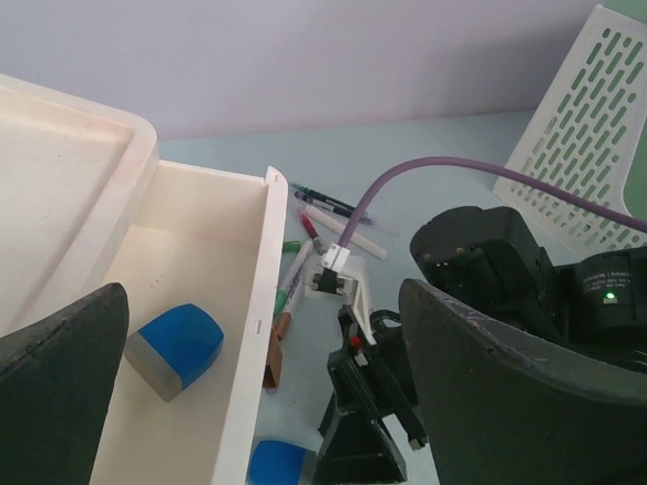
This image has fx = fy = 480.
Where's the open drawer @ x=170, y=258 relative to the claw, left or right? Answer in JSON.
Answer: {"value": "left"}
need to line the fingers up with the pens, which way, left or right? Answer in JSON.
Answer: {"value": "right"}
Gripper needs to go left or right to reach the eraser? Answer in JSON.
Answer: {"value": "left"}
how far do the fingers have to go forward to get to the eraser
(in m) Answer in JSON.
Answer: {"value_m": 0.047}
